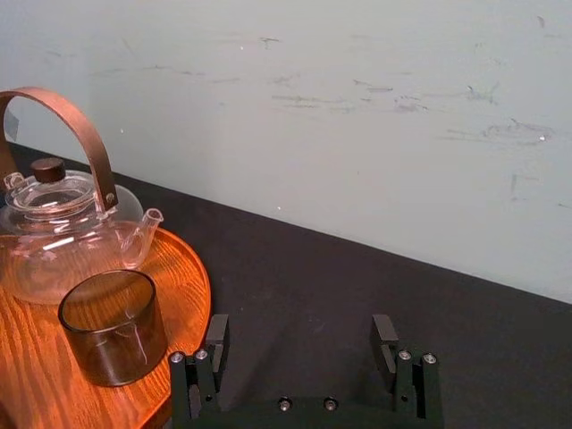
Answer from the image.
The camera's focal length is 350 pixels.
Out of pixel (19, 294) and pixel (146, 61), which is closer in?

pixel (19, 294)

Along the viewing direction, how far away is pixel (164, 56)? No need to be exact.

~453 mm

For my depth test, please say which of pixel (391, 283) and pixel (69, 231) is the farther object.

pixel (391, 283)

Seen from the camera, which is farther off, pixel (381, 247) or pixel (519, 75)?

pixel (381, 247)

I'm wondering how far pixel (164, 56) is from pixel (519, 75). No need to be exact.

~400 mm

How far is pixel (69, 231) from pixel (391, 283)? No need to be exact.

~318 mm

